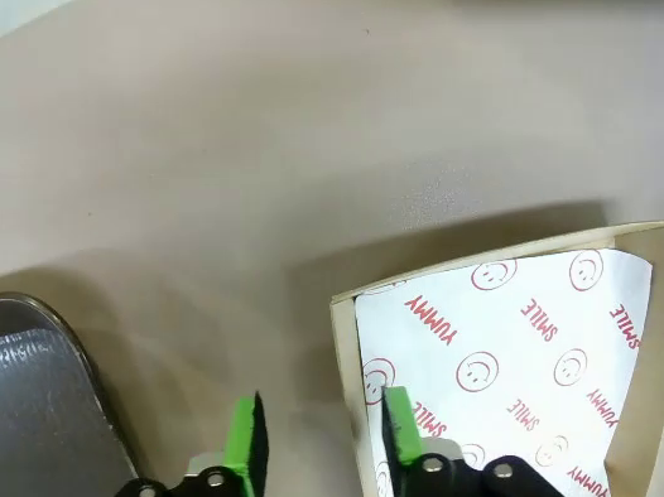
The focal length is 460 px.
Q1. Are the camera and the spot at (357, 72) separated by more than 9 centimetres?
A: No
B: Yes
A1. B

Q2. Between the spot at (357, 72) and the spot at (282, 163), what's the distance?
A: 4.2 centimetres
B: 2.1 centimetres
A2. A

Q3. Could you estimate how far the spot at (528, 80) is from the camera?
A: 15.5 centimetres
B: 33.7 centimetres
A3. A

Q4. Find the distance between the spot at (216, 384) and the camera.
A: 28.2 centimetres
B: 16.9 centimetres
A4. B

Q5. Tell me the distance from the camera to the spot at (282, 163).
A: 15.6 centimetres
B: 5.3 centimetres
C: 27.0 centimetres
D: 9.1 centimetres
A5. A

